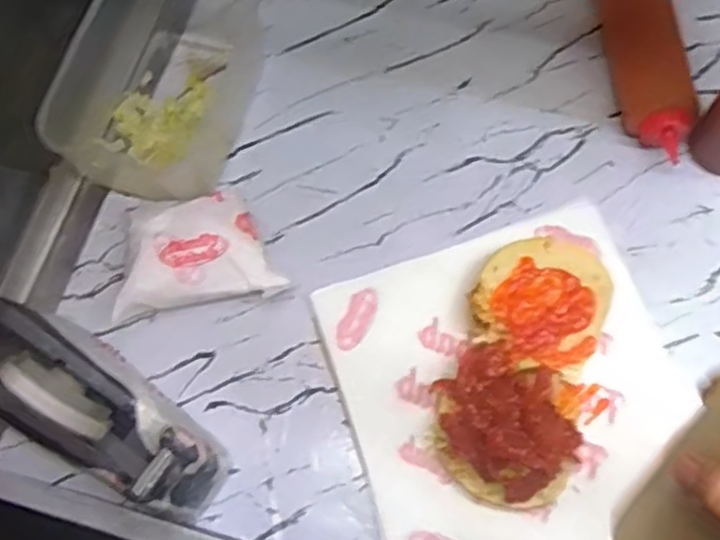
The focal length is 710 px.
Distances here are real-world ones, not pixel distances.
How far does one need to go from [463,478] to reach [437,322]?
0.398 ft

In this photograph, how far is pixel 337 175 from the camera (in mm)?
627

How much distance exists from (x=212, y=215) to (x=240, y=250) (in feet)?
0.121

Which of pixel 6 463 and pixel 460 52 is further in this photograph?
pixel 460 52

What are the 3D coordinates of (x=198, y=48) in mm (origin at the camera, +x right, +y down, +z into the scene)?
(-152, -208, 662)

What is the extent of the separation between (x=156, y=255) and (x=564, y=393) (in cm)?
33.0

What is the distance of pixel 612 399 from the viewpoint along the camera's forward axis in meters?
0.548

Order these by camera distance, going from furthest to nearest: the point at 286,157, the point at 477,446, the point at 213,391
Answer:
1. the point at 286,157
2. the point at 213,391
3. the point at 477,446

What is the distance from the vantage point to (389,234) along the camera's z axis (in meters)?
0.604

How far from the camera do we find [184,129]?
64.0cm

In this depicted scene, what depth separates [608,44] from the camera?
633mm

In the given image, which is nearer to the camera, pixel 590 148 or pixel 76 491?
pixel 76 491

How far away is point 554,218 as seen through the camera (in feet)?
1.959

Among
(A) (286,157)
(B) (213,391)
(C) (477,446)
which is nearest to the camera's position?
(C) (477,446)

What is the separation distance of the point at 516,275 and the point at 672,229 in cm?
15.0

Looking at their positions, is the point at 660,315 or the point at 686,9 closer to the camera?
the point at 660,315

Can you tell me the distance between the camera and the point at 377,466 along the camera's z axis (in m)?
0.542

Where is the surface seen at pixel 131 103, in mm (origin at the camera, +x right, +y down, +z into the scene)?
(-210, -153, 653)

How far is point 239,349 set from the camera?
0.579 metres

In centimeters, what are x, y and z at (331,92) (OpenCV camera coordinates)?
(-2.6, -16.4, 65.5)

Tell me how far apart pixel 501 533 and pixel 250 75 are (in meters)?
0.441

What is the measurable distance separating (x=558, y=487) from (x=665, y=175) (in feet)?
0.922

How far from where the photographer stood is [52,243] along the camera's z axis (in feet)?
2.018
